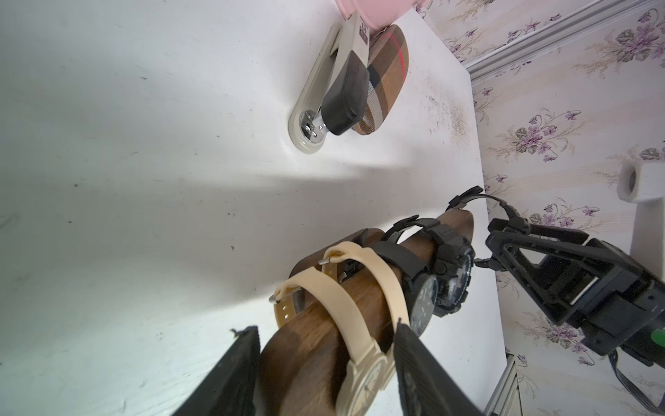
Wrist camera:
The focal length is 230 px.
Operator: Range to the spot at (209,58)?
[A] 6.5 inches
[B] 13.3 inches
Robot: A
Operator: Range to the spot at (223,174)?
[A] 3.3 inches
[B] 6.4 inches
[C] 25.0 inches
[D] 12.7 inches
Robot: B
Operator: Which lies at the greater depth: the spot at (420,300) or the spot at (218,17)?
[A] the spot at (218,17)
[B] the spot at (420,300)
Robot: A
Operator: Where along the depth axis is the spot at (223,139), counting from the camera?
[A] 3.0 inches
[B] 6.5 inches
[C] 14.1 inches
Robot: B
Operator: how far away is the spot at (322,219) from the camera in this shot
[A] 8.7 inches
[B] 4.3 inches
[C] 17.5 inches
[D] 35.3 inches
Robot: A
